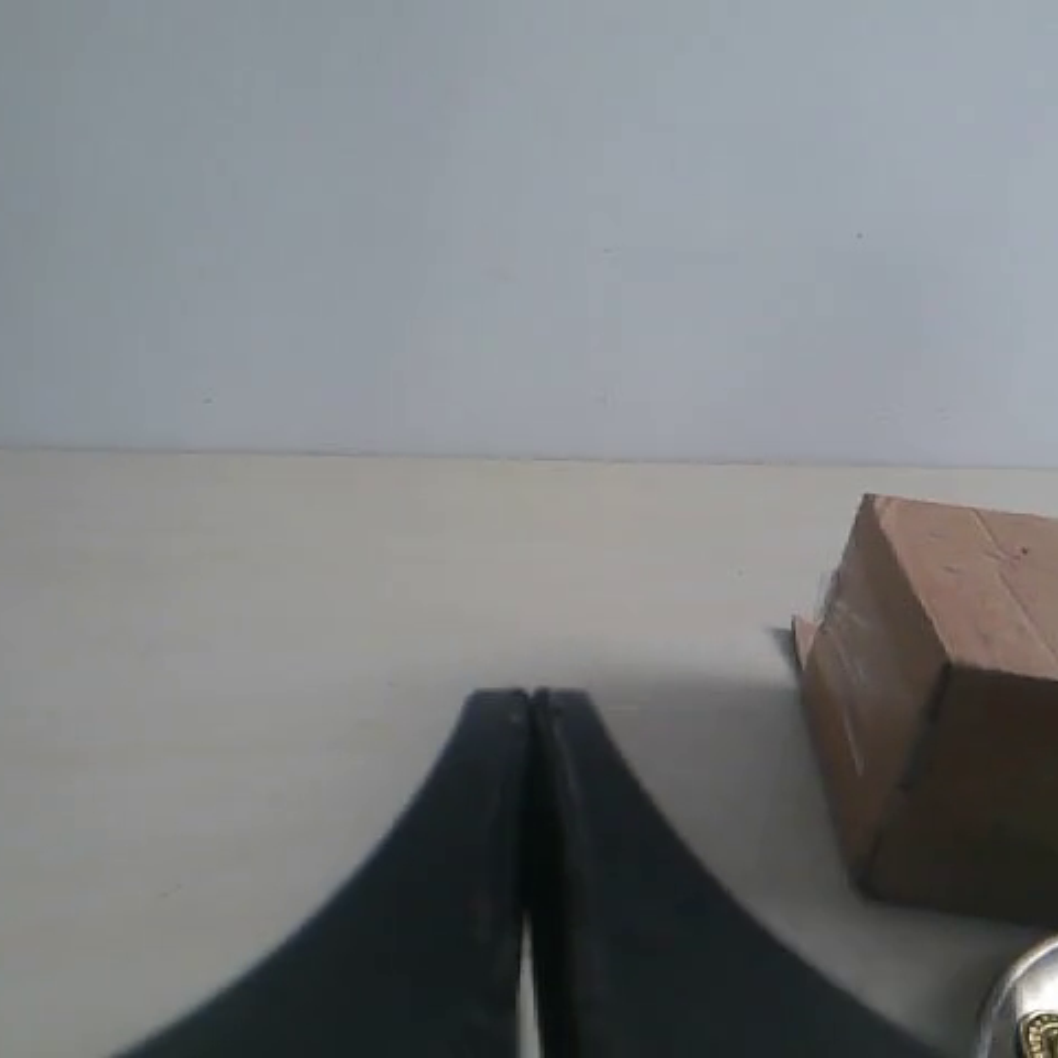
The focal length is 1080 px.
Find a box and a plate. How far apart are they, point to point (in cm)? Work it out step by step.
Box: at (1030, 706), depth ≈ 35.5 cm
Plate: at (1039, 999), depth ≈ 35.3 cm
Difference across the image ≈ 9.4 cm
Depth difference = 35.5 - 35.3 = 0.2 cm
Straight-line distance = sqrt(difference across the image^2 + depth difference^2) = sqrt(9.4^2 + 0.2^2) = 9.4 cm
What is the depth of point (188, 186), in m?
0.603
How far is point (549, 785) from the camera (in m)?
0.093
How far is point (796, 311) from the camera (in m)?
0.716
